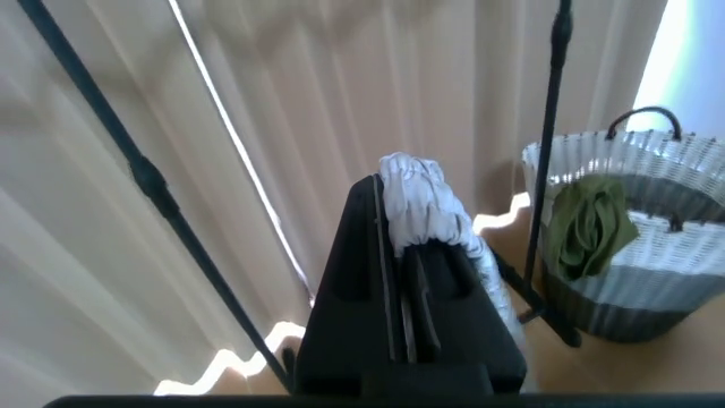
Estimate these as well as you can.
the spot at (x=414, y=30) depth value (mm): 819
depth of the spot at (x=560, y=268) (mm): 794
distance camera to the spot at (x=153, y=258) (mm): 836
